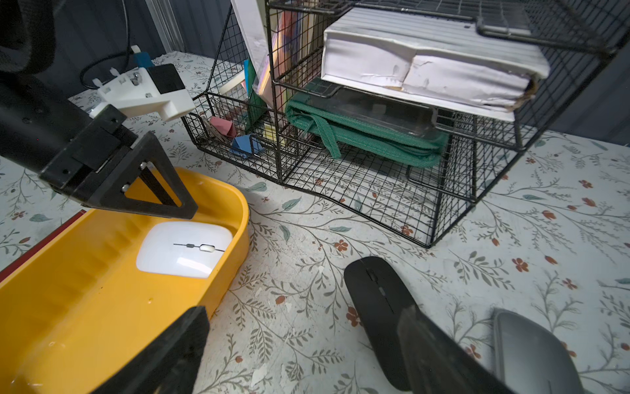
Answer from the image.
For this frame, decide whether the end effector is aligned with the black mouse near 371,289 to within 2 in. Nope.
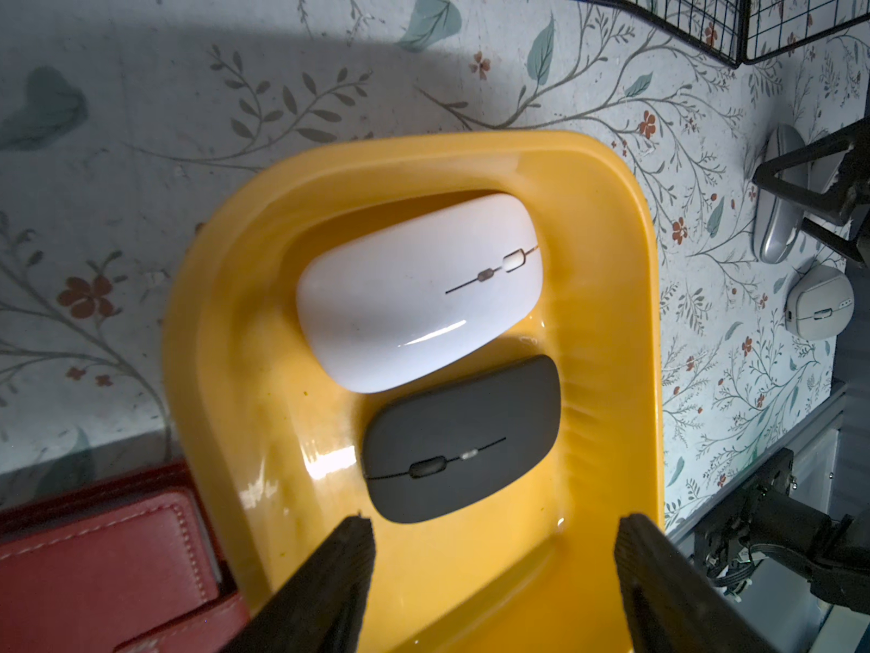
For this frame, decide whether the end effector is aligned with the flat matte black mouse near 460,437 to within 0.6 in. Nope.
